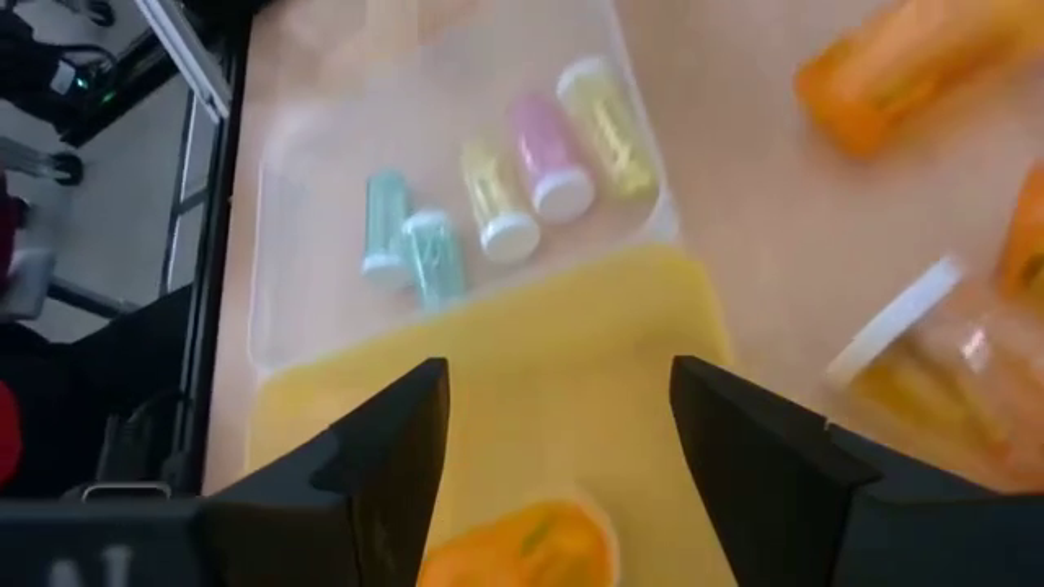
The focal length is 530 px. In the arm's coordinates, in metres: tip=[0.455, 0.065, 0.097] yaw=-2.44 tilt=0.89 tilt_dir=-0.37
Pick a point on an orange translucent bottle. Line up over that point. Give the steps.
Orange translucent bottle: at (925, 43)
Going straight down, the gripper lands at: (694, 437)
Offset right in the image ≈ 0.091 m
Offset up in the image ≈ 0.108 m
Image right, in the arm's axes = (cos(yaw), sin(yaw)) = (cos(-2.44), sin(-2.44)) = (-0.764, -0.645)
Image up, in the arm's axes = (-sin(yaw), cos(yaw)) = (0.645, -0.764)
Move = offset right * image right + offset up * image up = 0.091 * (-0.764, -0.645) + 0.108 * (0.645, -0.764) = (0.000, -0.141) m
Target = tip + move = (0.455, 0.065) + (0.000, -0.141) = (0.455, -0.076) m
Distance to move = sqrt(0.000^2 + (-0.141)^2) = 0.141 m
Lined up before moving (within 0.02 m)? 0.141 >= 0.02, so no
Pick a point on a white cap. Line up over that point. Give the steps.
White cap: at (563, 193)
Going straight down, the gripper lands at: (694, 437)
Offset right in the image ≈ -0.037 m
Offset up in the image ≈ 0.102 m
Image right, in the arm's axes = (cos(yaw), sin(yaw)) = (cos(-2.44), sin(-2.44)) = (-0.764, -0.645)
Image up, in the arm's axes = (-sin(yaw), cos(yaw)) = (0.645, -0.764)
Move = offset right * image right + offset up * image up = -0.037 * (-0.764, -0.645) + 0.102 * (0.645, -0.764) = (0.094, -0.054) m
Target = tip + move = (0.455, 0.065) + (0.094, -0.054) = (0.549, 0.011) m
Distance to move = sqrt(0.094^2 + (-0.054)^2) = 0.108 m
Lined up before moving (within 0.02 m)? 0.108 >= 0.02, so no
